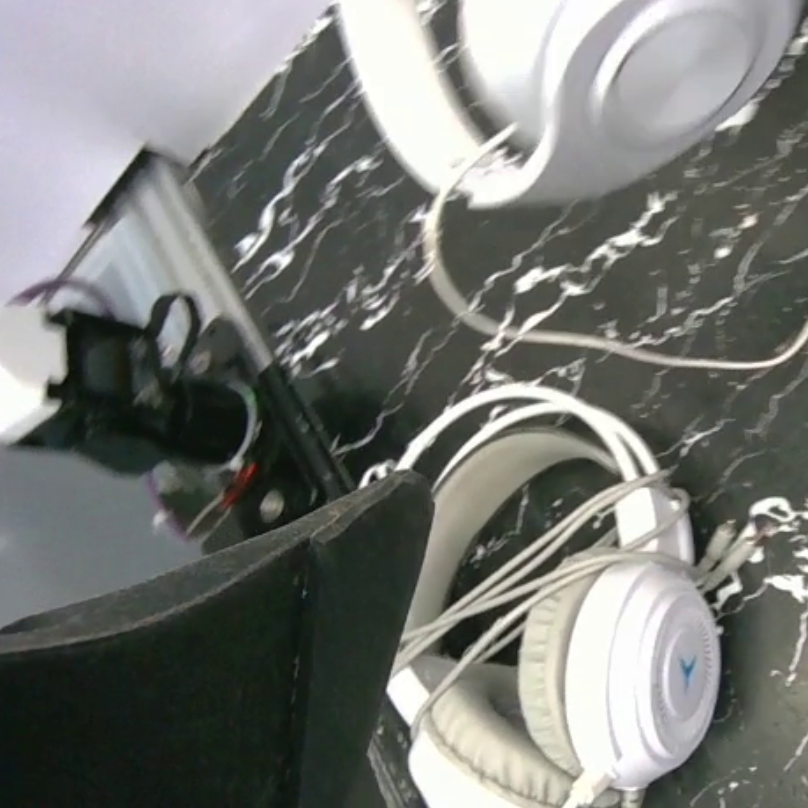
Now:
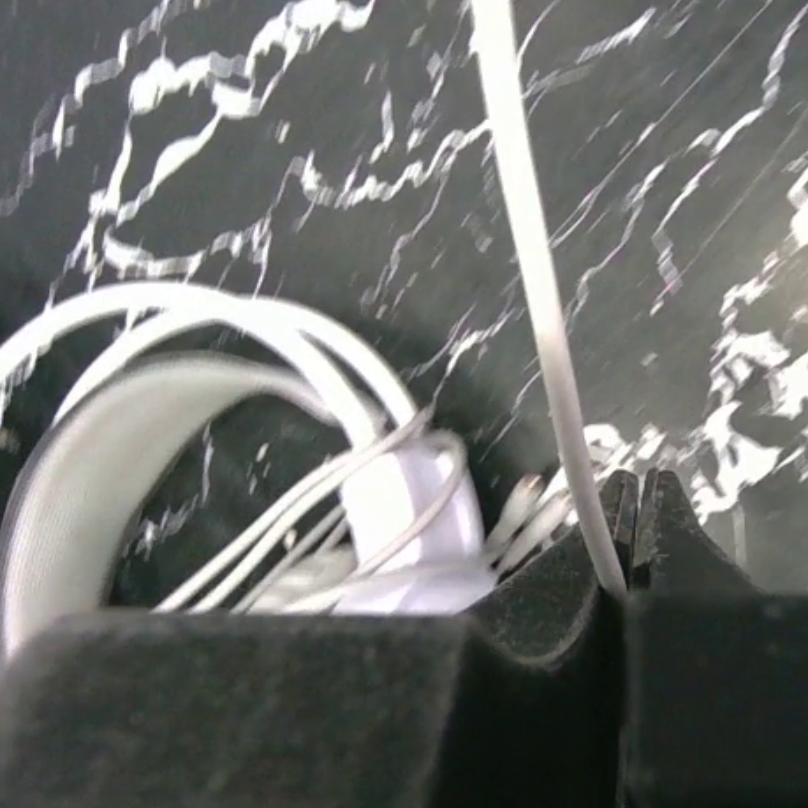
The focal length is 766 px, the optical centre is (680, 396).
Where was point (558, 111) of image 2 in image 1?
[767, 296]
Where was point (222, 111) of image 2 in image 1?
[567, 292]
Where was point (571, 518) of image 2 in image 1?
[755, 558]
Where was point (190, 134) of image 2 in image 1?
[546, 307]
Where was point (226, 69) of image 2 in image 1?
[572, 269]
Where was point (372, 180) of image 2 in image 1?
[648, 335]
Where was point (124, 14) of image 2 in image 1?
[520, 244]
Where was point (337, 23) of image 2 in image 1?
[639, 244]
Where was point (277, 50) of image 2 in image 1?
[603, 259]
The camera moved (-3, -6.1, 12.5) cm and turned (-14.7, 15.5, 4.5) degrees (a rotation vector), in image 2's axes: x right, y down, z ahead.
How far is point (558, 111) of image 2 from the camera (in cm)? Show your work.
In image 1: (767, 296)
Lens distortion: small
Corrected for the turn = (767, 296) rotated by (14.7, -15.5, -4.5) degrees = (539, 83)
Disparity in y = 83 - 111 = -28 px
Pixels from centre = 83 - 396 = -313 px
Depth = (focal length · move down - pixels from centre · move ahead) / disparity = (766 · (-6.1) - (-313) · 12.5) / (-28) = (-4672.6 - (-3912.5)) / (-28) = -760.1 / (-28) = 27.1 cm
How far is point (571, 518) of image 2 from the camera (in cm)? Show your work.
In image 1: (755, 558)
Lens distortion: small
Corrected for the turn = (755, 558) rotated by (14.7, -15.5, -4.5) degrees = (551, 361)
Disparity in y = 361 - 518 = -157 px
Pixels from centre = 361 - 396 = -35 px
Depth = (focal length · move down - pixels from centre · move ahead) / disparity = (766 · (-6.1) - (-35) · 12.5) / (-157) = (-4672.6 - (-437.5)) / (-157) = -4235.1 / (-157) = 27.0 cm
